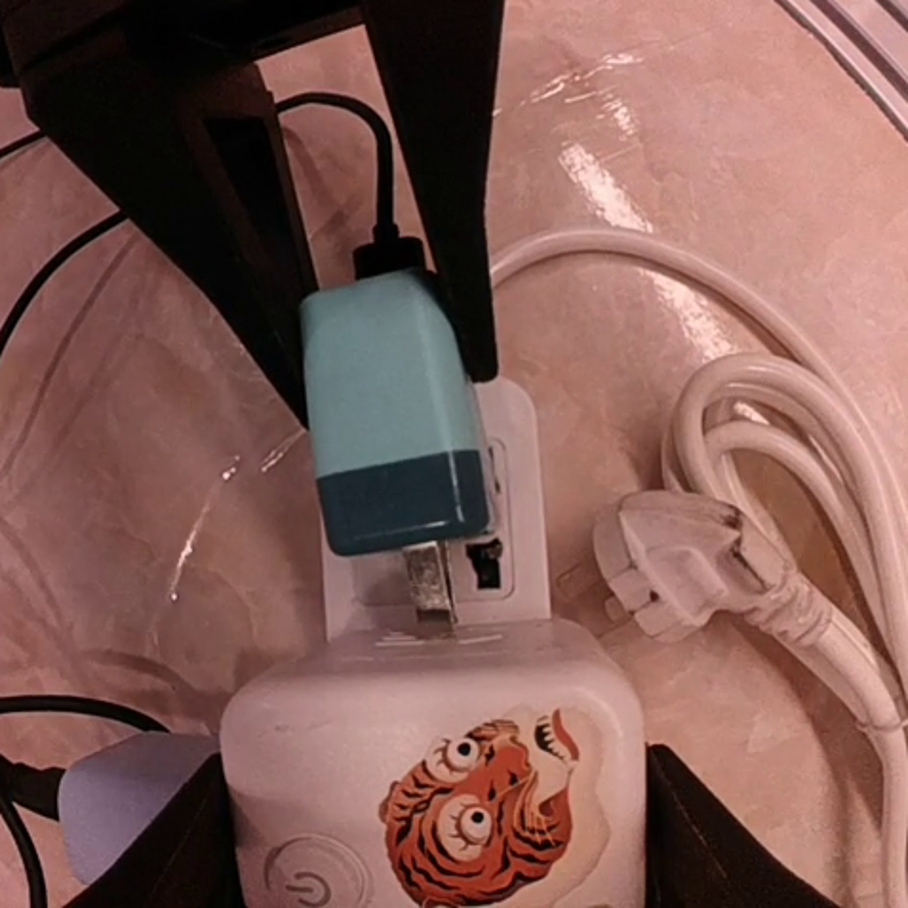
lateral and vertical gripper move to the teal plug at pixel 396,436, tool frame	1 cm to the left and 4 cm up
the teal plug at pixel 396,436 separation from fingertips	5 cm
